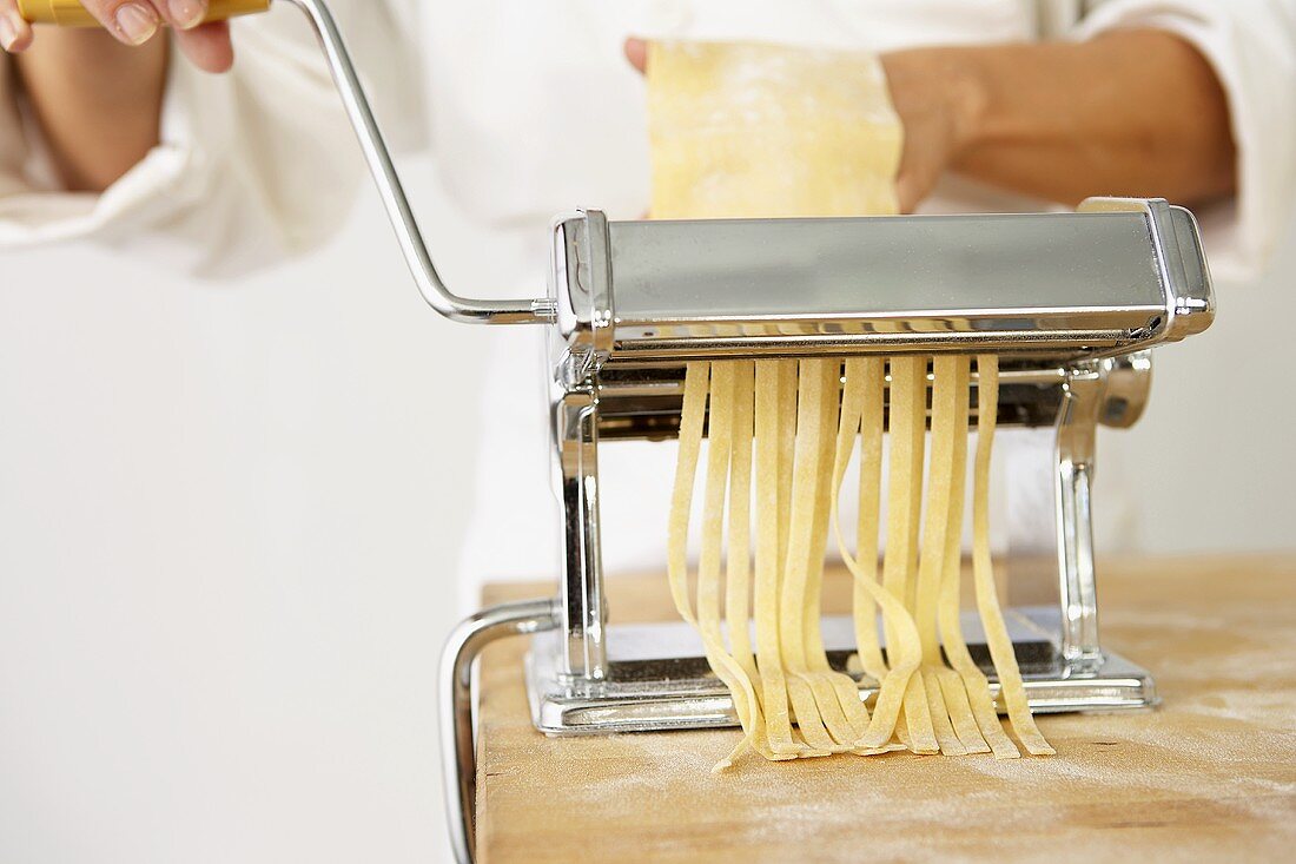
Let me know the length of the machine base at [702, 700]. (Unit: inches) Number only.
7.6

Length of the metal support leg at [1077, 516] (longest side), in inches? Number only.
3.8

